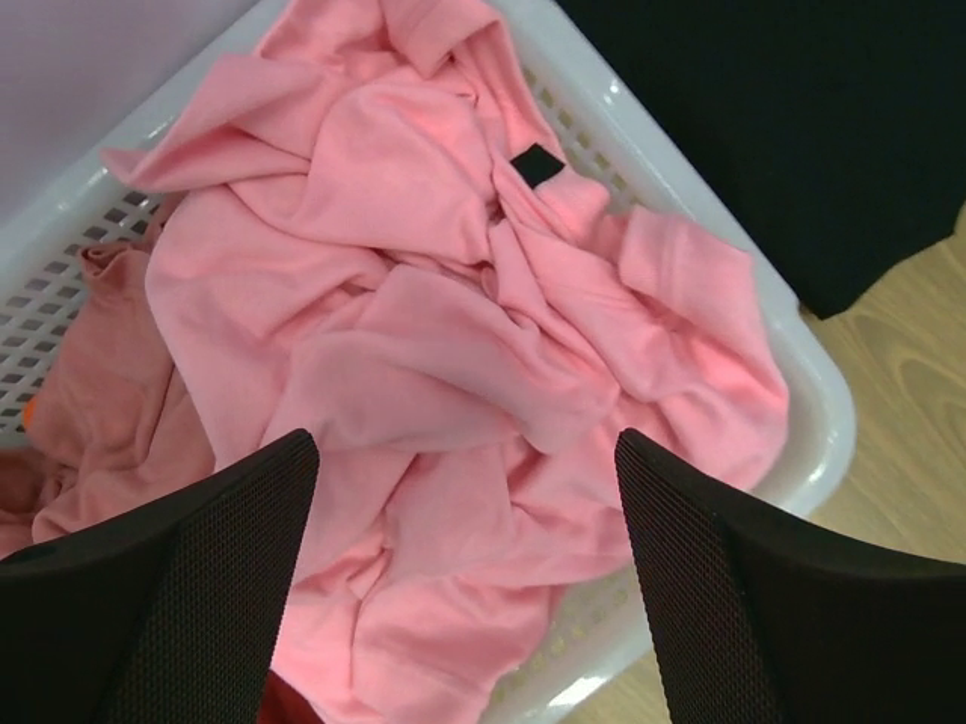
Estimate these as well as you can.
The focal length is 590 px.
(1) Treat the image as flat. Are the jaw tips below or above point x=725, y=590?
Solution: above
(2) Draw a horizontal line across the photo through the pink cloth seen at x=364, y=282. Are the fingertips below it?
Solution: yes
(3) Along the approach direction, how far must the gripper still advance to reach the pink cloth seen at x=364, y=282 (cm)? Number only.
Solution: 7.0
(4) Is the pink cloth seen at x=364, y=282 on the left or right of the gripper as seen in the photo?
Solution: left
